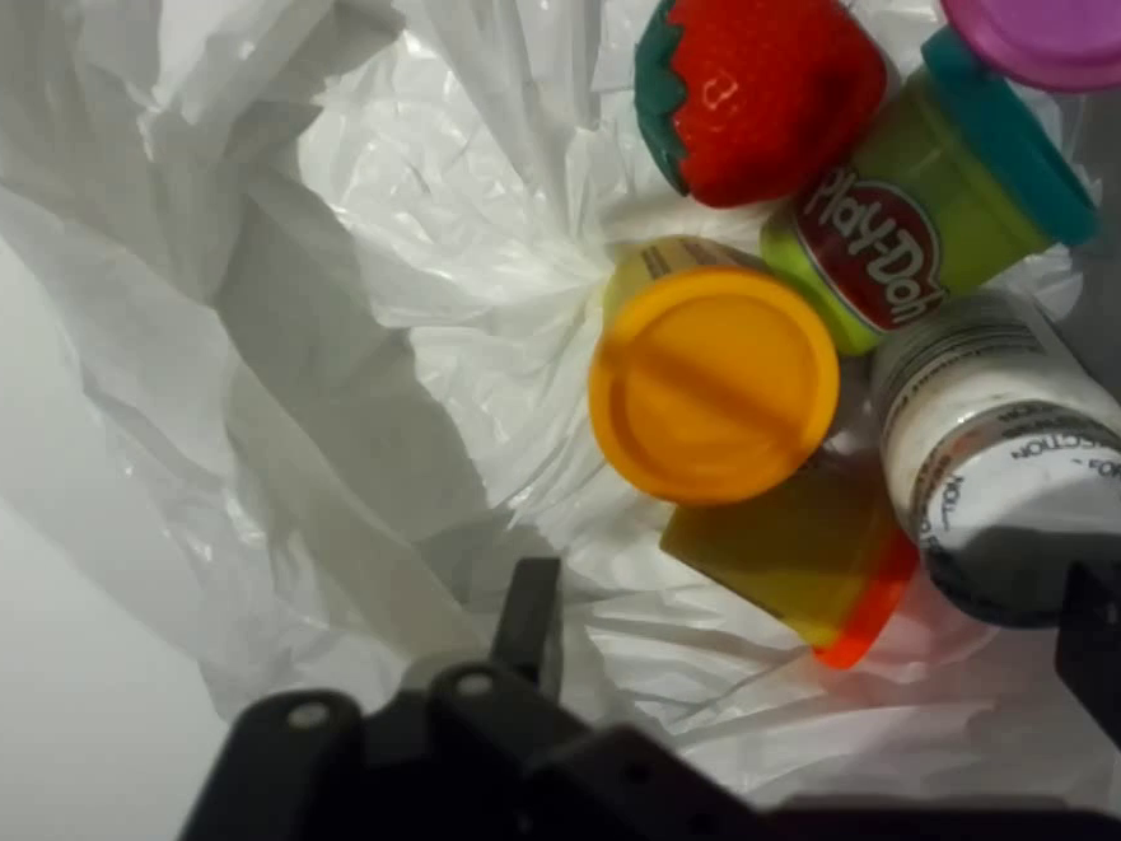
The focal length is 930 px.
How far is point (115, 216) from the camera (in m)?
0.189
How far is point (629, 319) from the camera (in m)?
0.182
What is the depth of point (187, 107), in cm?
20.0
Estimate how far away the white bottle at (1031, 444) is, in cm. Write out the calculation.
Real size ≈ 4.3 cm
Opposite edges: (900, 522), (1112, 397)
Size in pixels = √((1112 − 900)² + (522 − 397)²) = 246 px
Distance = focal length × real size ÷ size in pixels = 930 × 4.3 ÷ 246 = 16.3 cm
